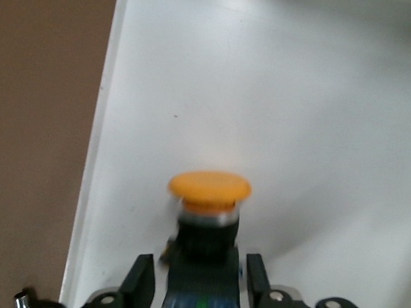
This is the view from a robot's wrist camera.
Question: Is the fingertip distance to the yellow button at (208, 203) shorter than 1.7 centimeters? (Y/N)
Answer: N

